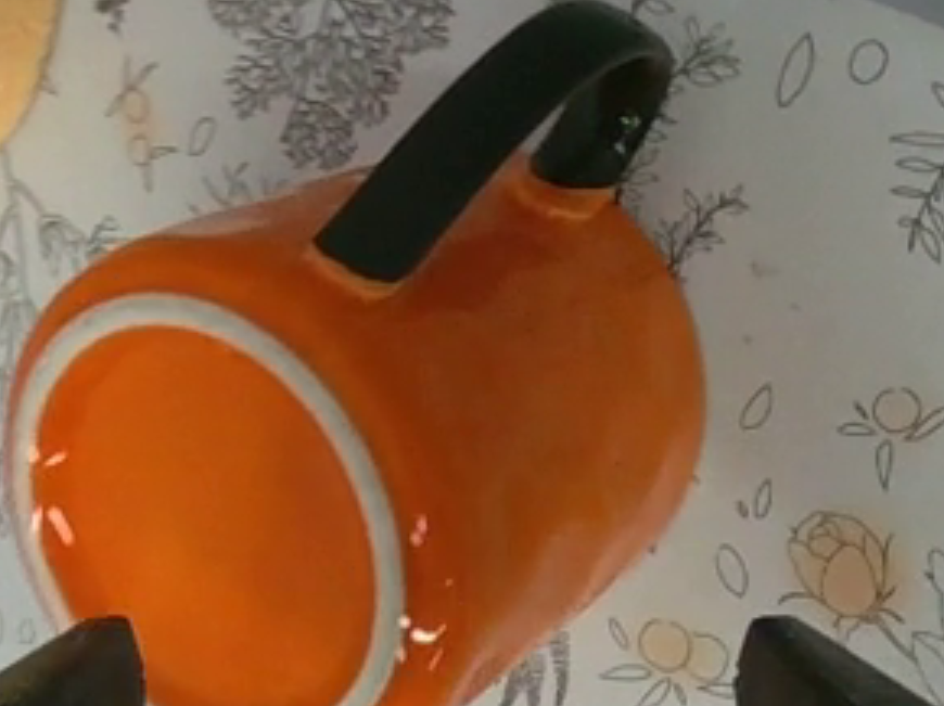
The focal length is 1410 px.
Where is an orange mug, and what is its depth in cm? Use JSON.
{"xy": [349, 447], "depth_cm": 17.9}
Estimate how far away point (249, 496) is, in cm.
19.4
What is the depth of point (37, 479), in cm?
21.0
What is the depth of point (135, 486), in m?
0.204
